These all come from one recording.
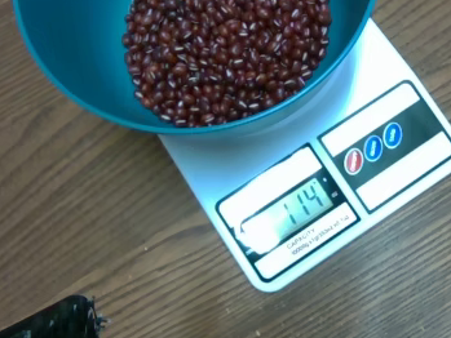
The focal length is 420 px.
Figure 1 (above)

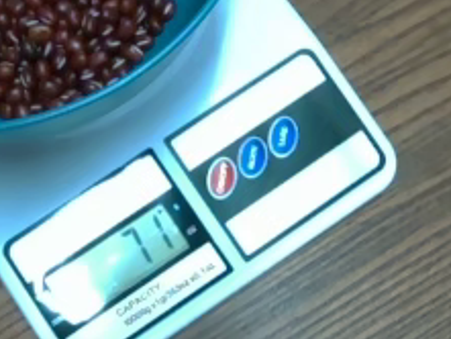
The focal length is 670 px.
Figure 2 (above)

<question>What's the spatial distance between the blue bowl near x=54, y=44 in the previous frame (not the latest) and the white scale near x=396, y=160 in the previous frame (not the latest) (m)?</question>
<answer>0.189 m.</answer>
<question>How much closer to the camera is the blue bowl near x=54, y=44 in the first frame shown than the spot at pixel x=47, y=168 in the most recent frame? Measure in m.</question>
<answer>0.032 m.</answer>
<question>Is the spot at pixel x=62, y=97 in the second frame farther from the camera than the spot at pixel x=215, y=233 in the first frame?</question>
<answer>No.</answer>
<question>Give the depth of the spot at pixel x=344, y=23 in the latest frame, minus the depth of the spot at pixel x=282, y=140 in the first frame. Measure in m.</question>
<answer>0.045 m.</answer>
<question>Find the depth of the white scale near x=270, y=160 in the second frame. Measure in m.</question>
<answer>0.258 m.</answer>
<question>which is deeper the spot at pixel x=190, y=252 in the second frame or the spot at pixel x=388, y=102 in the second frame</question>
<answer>The spot at pixel x=388, y=102 in the second frame.</answer>
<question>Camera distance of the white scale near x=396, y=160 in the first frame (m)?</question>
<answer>0.238 m.</answer>
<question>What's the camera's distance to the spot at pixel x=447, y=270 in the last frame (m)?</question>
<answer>0.273 m.</answer>
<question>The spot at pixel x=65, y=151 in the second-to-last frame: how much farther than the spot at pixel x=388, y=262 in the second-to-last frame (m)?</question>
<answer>0.061 m.</answer>
